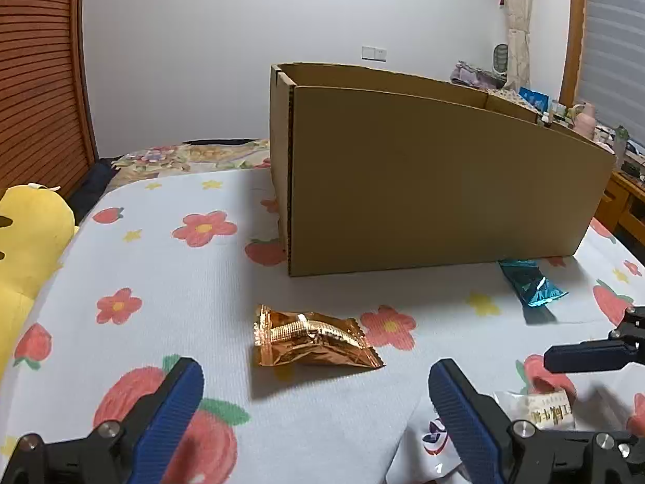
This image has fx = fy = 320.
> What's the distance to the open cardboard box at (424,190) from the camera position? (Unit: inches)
I'd estimate 7.3 in.
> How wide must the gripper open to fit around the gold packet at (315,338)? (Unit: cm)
Around 2.6 cm across.
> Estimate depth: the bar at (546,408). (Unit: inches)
Close to 4.8 in.
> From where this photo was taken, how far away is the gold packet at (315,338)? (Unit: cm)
Its depth is about 15.1 cm.
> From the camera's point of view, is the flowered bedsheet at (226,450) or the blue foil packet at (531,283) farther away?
Farther: the blue foil packet
